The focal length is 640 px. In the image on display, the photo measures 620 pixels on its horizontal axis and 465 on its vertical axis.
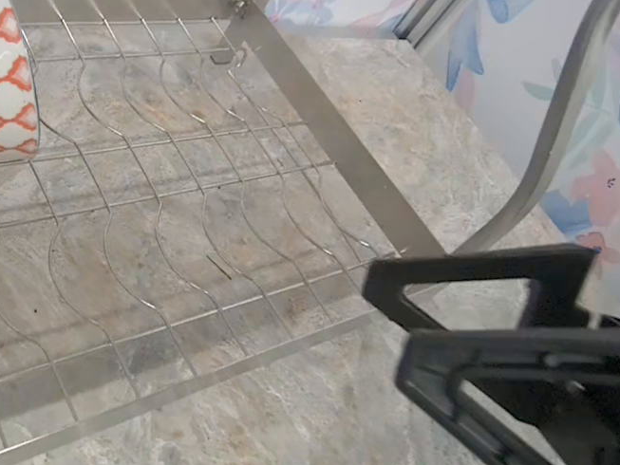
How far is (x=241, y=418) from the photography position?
0.406 metres

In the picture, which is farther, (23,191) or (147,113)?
(147,113)

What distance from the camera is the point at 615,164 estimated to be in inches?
30.94

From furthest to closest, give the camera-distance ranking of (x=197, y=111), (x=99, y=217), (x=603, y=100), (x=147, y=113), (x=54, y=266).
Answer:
(x=603, y=100)
(x=197, y=111)
(x=147, y=113)
(x=99, y=217)
(x=54, y=266)

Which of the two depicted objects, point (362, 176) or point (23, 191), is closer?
point (23, 191)

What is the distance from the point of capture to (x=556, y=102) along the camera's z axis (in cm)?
44.3

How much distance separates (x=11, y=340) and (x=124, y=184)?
0.501ft

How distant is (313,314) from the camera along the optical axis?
494 mm

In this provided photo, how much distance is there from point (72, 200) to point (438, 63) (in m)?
0.600

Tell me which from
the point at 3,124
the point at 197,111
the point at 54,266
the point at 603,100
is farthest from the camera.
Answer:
the point at 603,100

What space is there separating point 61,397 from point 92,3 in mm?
274

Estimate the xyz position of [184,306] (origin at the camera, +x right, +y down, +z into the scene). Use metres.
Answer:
(-0.085, 0.047, 0.427)

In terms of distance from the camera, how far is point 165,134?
20.10 inches

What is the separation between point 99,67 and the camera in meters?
0.511

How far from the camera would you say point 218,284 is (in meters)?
0.457

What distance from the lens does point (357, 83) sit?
72.7cm

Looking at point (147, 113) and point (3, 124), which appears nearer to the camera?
point (3, 124)

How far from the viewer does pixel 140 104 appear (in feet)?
1.685

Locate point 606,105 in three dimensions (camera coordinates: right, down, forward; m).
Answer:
(0.280, -0.123, 0.784)

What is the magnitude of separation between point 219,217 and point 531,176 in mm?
200

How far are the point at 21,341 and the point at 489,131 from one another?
2.171 feet

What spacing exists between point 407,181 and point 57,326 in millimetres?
394

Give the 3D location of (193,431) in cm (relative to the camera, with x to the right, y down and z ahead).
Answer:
(-7.1, 11.1, 38.1)
